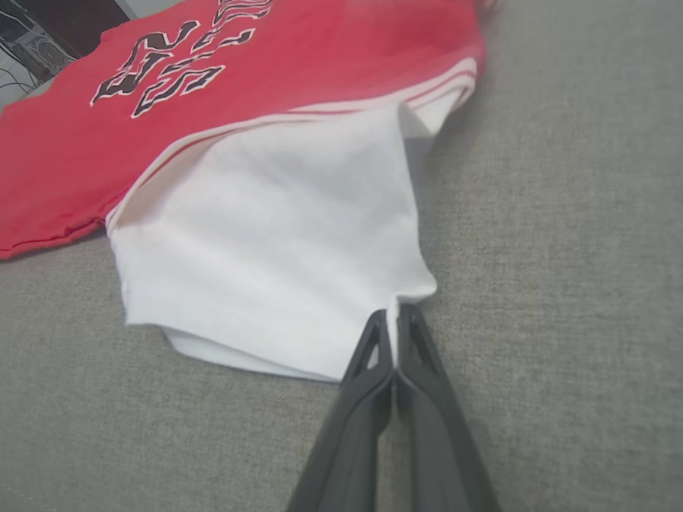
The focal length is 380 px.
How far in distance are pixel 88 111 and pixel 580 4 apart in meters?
0.306

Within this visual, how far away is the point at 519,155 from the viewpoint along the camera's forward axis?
10.2 centimetres

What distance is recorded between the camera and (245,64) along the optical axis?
203 mm

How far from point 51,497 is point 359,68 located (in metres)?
0.205

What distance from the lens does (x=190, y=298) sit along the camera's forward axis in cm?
12.9

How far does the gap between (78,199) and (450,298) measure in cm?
20.7

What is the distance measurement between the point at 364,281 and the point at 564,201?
57mm

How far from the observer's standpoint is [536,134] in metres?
0.103

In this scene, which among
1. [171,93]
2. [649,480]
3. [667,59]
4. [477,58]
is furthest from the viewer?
[171,93]

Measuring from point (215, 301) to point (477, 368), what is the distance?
83mm

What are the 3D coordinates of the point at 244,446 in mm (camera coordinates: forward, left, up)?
(111, 28, -55)

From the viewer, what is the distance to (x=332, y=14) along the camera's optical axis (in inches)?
7.76

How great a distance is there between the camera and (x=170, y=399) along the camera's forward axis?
0.131m

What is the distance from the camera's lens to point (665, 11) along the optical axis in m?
0.104

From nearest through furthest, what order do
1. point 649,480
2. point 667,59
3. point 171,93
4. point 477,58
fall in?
point 649,480, point 667,59, point 477,58, point 171,93

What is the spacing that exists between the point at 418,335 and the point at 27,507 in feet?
0.573

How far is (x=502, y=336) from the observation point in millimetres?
85

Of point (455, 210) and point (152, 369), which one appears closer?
point (455, 210)

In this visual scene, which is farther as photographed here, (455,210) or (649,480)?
(455,210)

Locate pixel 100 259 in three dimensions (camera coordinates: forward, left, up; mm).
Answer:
(184, 110, -1)

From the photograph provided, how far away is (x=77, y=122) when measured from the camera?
277 mm

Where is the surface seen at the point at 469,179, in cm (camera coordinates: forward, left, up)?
(10.6, -3.8, 2.3)
